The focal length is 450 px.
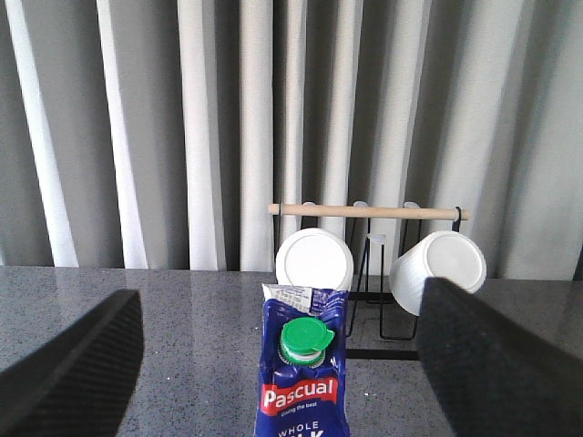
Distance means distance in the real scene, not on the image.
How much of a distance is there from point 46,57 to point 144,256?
1.040 feet

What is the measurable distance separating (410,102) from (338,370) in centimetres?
43.7

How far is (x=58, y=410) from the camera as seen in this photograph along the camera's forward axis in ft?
0.224

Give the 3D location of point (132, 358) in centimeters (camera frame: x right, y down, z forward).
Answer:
(-3.3, 3.3, 9.3)

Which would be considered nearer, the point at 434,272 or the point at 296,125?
the point at 434,272

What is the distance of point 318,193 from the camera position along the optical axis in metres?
0.681

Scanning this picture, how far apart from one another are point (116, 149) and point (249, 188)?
0.199 m

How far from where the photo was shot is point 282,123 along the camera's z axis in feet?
2.052

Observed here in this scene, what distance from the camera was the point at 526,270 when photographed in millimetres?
756

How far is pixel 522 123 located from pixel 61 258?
75.6 centimetres

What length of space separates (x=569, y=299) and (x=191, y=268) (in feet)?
1.963

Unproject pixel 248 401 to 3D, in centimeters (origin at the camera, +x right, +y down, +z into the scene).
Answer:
(-4.8, 22.2, 49.1)

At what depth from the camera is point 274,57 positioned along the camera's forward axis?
0.601 metres

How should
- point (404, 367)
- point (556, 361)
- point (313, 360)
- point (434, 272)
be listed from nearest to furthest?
point (556, 361)
point (313, 360)
point (434, 272)
point (404, 367)

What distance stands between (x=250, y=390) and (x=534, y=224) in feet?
1.707

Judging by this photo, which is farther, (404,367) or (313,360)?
(404,367)

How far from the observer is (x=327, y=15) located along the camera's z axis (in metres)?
0.585

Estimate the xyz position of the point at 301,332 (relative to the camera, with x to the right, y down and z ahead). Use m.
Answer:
(0.006, 0.088, 0.291)

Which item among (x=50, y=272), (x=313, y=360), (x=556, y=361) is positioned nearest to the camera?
(x=556, y=361)

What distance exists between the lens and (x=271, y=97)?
61.1 cm

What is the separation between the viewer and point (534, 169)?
0.699 m

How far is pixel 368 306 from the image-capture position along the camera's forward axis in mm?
654

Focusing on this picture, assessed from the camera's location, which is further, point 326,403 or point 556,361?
point 326,403
